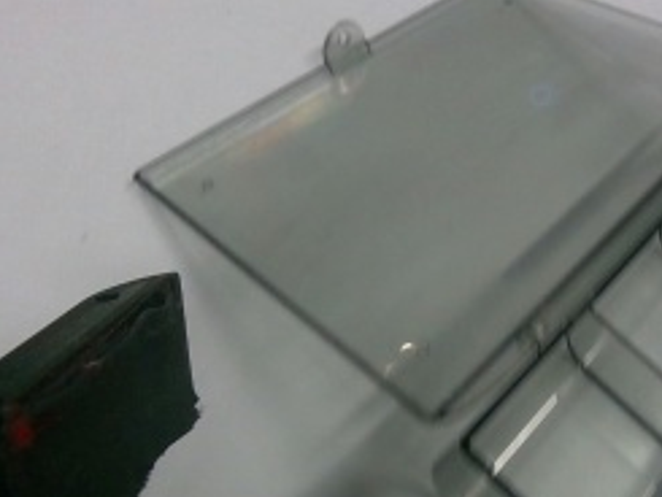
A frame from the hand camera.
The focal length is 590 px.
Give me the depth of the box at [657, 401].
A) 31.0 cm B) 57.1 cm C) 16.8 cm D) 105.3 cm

C

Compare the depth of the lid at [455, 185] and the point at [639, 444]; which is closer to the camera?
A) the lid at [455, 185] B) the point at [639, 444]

B

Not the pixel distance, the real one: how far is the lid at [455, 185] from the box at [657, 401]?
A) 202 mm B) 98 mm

B

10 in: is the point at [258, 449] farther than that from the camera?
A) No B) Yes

A

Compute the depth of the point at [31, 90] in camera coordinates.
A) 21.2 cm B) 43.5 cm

A

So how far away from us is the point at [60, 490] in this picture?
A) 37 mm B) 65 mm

B

